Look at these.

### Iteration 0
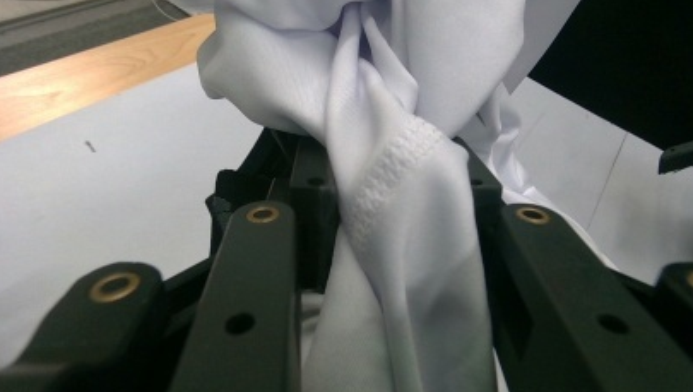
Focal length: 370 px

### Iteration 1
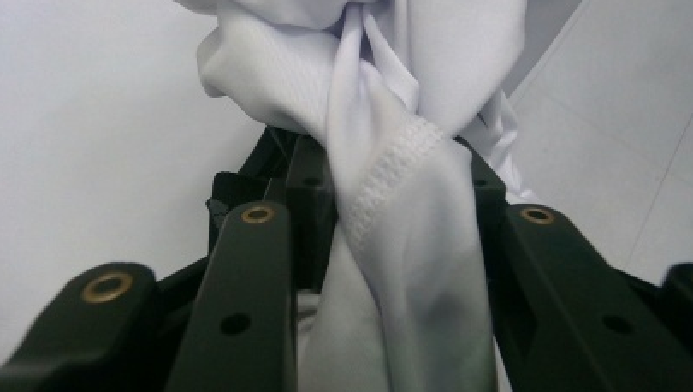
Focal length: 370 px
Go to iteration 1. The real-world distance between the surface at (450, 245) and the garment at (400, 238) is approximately 1.0 centimetres.
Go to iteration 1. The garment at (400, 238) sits 7.4 centimetres from the camera.
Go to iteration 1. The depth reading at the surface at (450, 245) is 7.4 centimetres.
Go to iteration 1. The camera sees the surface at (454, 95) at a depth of 9.4 centimetres.
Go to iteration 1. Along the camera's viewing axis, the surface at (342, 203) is 8.3 centimetres out.
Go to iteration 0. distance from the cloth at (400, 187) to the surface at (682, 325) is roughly 5.2 centimetres
